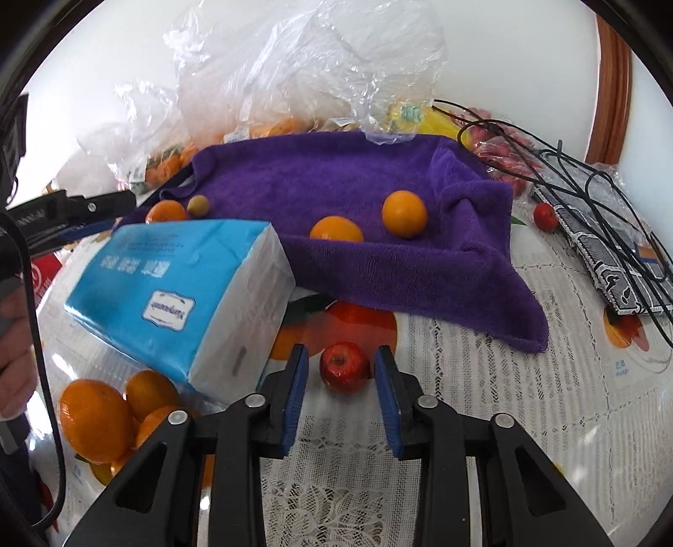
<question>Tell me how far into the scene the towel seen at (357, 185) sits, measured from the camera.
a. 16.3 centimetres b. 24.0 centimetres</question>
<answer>b. 24.0 centimetres</answer>
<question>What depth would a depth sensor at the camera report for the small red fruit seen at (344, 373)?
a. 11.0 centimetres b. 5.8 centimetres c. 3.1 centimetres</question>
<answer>a. 11.0 centimetres</answer>
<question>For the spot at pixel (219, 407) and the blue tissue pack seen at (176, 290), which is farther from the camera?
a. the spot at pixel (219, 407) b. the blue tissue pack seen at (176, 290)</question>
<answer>a. the spot at pixel (219, 407)</answer>
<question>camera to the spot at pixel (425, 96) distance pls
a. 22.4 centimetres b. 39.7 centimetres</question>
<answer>a. 22.4 centimetres</answer>
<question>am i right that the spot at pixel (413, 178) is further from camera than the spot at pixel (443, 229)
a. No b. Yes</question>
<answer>b. Yes</answer>
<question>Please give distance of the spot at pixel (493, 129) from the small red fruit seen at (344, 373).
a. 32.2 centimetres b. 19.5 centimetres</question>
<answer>a. 32.2 centimetres</answer>
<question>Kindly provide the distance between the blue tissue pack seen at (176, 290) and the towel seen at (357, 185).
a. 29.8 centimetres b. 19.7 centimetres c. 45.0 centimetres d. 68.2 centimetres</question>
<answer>b. 19.7 centimetres</answer>
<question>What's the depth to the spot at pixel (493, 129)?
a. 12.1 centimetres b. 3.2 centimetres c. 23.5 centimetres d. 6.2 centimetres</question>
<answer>c. 23.5 centimetres</answer>
